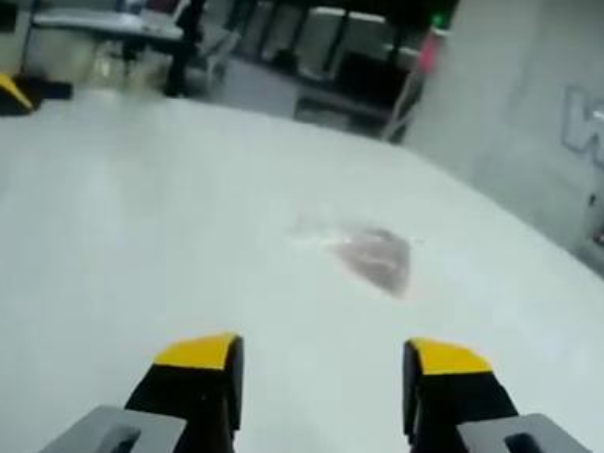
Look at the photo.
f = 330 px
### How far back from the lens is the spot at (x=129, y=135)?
389 millimetres

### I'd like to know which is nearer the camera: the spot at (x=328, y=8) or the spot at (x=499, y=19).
the spot at (x=499, y=19)

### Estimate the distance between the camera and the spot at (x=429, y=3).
2695 millimetres

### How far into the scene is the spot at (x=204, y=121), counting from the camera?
545 millimetres

